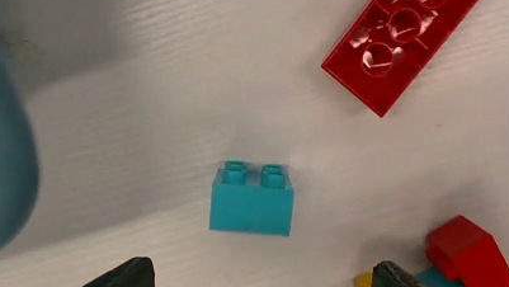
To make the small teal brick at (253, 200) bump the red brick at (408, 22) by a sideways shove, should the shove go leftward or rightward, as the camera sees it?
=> Rightward.
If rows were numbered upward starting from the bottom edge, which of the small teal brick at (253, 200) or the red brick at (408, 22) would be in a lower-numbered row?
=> The small teal brick.
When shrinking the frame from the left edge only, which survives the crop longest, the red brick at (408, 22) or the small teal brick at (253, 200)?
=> The red brick.
